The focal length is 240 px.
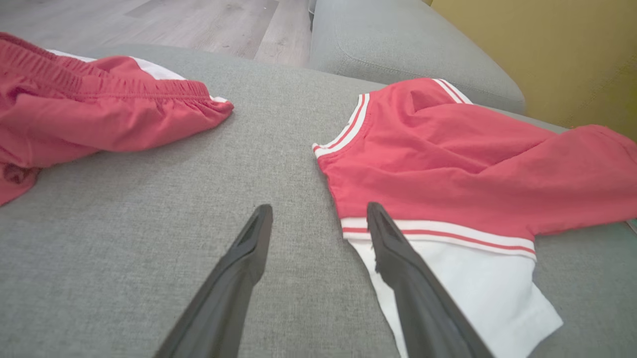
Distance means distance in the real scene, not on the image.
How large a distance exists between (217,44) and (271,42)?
303 mm

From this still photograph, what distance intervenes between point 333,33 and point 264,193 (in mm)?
619

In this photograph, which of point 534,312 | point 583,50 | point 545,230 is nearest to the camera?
point 534,312

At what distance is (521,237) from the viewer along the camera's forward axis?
195mm

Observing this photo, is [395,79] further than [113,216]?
Yes

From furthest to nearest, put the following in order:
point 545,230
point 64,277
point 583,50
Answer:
point 583,50 → point 545,230 → point 64,277

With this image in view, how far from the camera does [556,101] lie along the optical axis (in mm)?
599

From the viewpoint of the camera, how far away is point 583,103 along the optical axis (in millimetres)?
553

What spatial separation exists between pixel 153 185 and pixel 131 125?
4.3cm

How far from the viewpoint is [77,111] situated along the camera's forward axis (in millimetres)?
142

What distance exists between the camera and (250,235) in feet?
0.28

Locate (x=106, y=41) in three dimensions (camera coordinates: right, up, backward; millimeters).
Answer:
(-923, 649, -1007)

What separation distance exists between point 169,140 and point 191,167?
0.090 feet

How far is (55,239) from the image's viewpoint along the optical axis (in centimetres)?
14.1

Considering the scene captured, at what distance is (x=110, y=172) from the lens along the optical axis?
175mm

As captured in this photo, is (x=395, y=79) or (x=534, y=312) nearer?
(x=534, y=312)

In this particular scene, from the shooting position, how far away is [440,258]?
0.18 meters

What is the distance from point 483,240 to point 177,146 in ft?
0.85

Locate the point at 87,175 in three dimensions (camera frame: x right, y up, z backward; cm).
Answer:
(-16.8, 1.0, -17.1)

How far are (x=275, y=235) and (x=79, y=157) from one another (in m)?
0.15

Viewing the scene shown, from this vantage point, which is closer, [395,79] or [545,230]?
[545,230]

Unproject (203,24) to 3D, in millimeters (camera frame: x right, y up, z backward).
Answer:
(-636, 921, -1321)

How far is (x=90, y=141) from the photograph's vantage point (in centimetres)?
15.1
